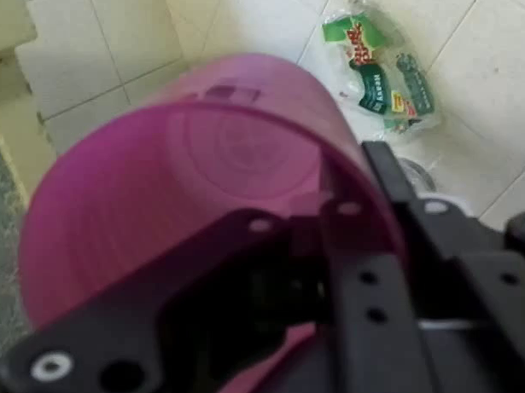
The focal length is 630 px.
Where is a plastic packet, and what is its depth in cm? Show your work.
Location: (380, 85)
Edge pixels: (335, 12), (414, 135)
Span in the image = sqrt((414 - 335)**2 + (135 - 12)**2) = 146 px
Actual span ~ 12.9 cm
Depth = focal length * actual span / span in the image = 630 * 12.9 / 146 = 55.7 cm
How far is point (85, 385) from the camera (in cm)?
8.3
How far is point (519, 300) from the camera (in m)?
0.093
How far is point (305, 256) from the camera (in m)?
0.121
